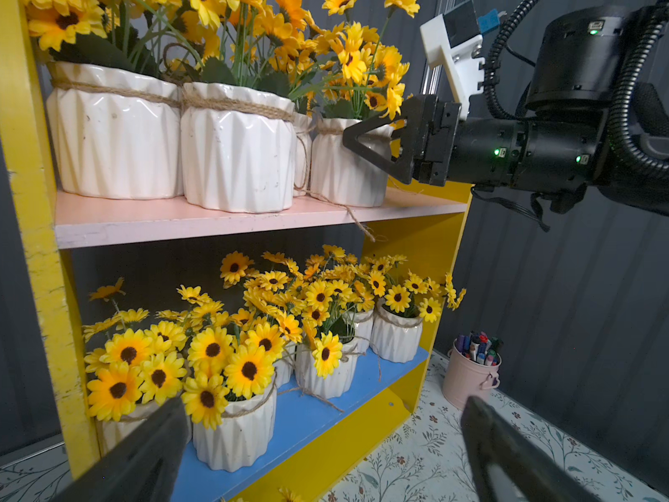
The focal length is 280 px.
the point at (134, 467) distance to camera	7 centimeters
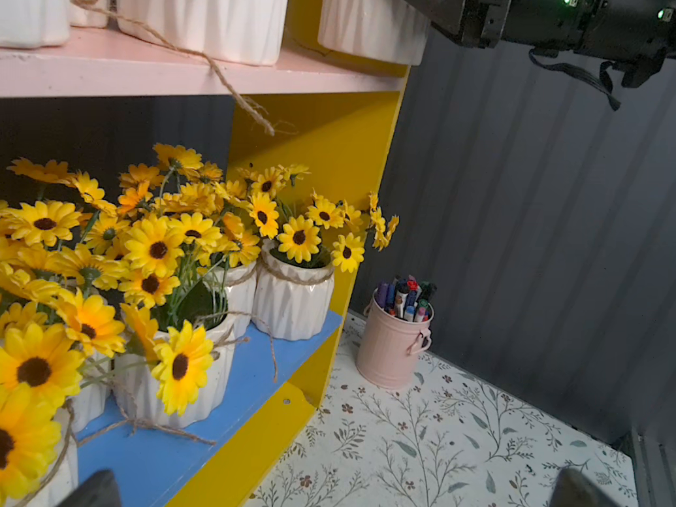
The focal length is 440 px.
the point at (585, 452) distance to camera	65 centimeters
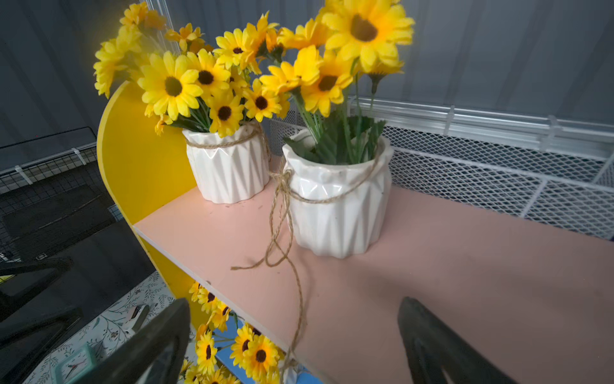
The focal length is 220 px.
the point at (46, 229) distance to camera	40 centimeters
